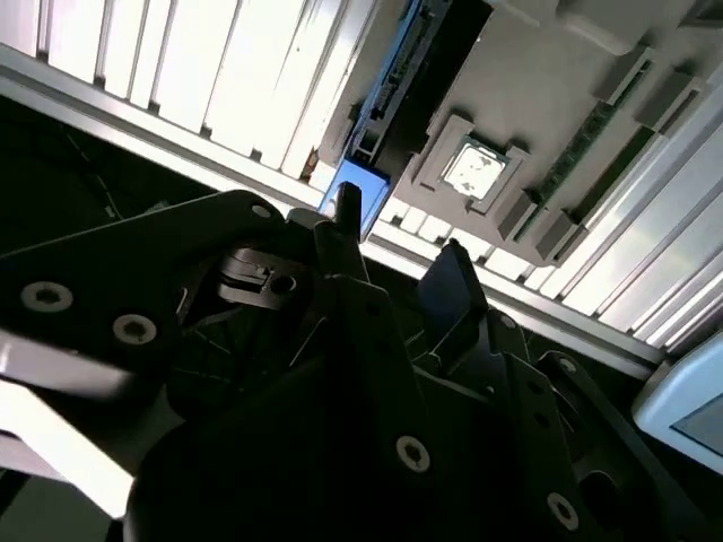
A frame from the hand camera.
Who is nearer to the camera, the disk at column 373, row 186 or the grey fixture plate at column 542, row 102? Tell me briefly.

The disk is closer.

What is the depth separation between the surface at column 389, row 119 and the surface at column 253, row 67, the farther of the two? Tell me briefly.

Close to 13.8 centimetres.

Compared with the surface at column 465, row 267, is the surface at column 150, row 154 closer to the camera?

no

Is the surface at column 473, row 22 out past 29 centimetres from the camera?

no

